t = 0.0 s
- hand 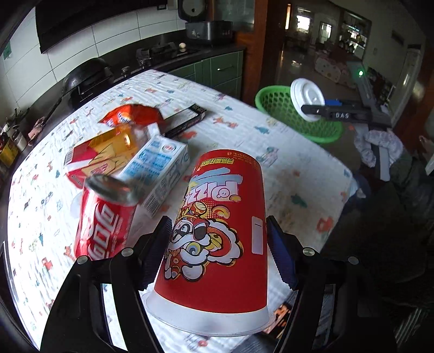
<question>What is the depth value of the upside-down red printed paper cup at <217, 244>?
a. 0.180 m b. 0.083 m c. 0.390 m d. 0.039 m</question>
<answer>b.</answer>
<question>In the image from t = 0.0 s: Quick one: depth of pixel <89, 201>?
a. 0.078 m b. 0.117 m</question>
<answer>b.</answer>
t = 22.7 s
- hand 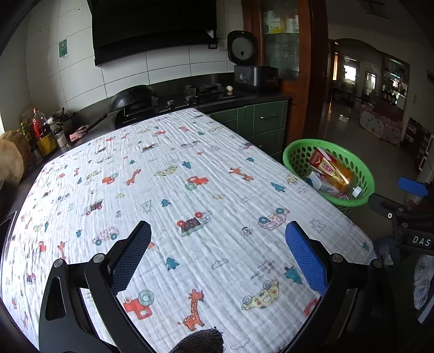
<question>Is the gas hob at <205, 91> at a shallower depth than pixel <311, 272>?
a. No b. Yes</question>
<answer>a.</answer>
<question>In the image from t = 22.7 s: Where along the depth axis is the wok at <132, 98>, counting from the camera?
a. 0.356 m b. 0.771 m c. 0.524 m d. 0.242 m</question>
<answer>b.</answer>
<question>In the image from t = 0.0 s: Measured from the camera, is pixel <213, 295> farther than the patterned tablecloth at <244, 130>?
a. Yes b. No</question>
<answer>b.</answer>
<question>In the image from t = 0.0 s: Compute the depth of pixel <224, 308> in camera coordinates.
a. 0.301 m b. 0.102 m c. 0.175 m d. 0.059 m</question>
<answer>d.</answer>
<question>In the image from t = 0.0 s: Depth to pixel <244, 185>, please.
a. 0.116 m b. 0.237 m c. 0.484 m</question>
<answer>a.</answer>
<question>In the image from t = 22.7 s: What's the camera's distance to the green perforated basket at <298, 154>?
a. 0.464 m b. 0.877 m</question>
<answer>a.</answer>
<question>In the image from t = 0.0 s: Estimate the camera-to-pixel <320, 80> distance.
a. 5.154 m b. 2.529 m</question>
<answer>b.</answer>
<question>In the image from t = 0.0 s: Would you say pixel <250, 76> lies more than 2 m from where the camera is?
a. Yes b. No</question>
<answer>b.</answer>
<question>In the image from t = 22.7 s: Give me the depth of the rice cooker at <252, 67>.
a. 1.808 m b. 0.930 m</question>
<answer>b.</answer>
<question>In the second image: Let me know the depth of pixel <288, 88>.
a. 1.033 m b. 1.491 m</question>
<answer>a.</answer>
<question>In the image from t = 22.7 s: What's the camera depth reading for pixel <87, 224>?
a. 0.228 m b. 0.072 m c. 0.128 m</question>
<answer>a.</answer>
